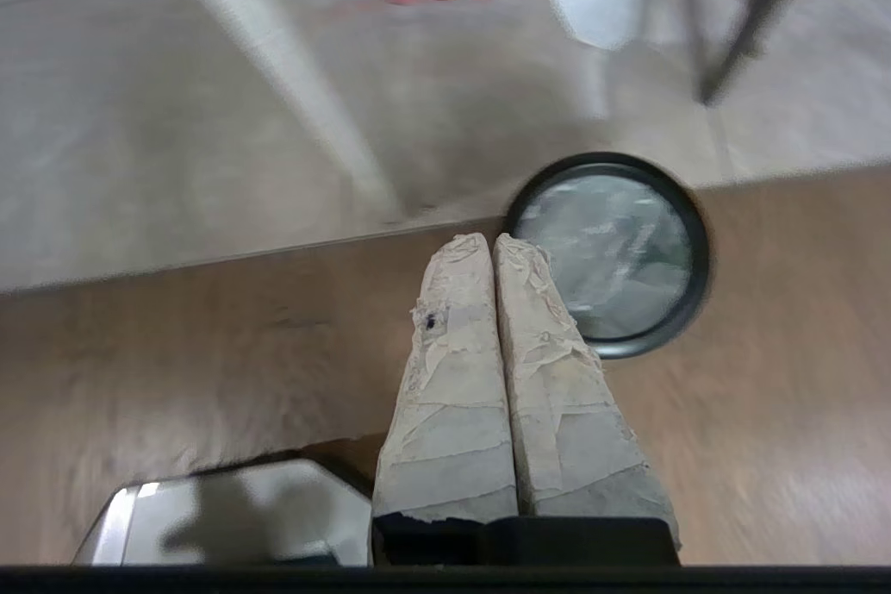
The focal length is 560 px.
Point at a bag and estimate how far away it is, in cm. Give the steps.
Pixel: (607, 248)
Edges: (570, 182), (660, 321)
Size in pixels = √((660 − 570)² + (321 − 182)²) = 166 px
Actual size ≈ 16.8 cm
Depth = focal length × actual size ÷ size in pixels = 560 × 16.8 ÷ 166 = 56.7 cm
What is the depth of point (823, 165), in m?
0.87
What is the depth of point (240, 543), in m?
0.61
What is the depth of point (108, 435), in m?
0.92
